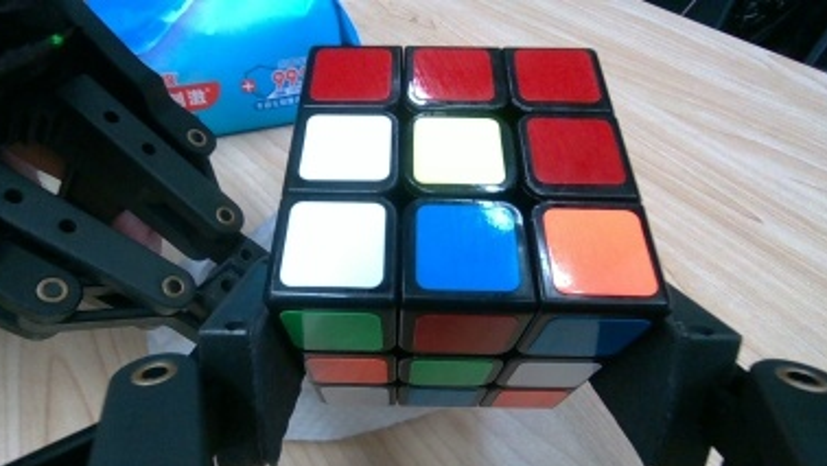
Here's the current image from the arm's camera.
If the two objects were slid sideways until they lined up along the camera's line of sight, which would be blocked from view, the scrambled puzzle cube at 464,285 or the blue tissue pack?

the blue tissue pack

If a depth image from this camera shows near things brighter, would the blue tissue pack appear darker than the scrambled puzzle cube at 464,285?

yes

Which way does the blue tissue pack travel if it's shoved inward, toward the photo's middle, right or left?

right

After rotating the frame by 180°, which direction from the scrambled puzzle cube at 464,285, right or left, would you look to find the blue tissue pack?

right

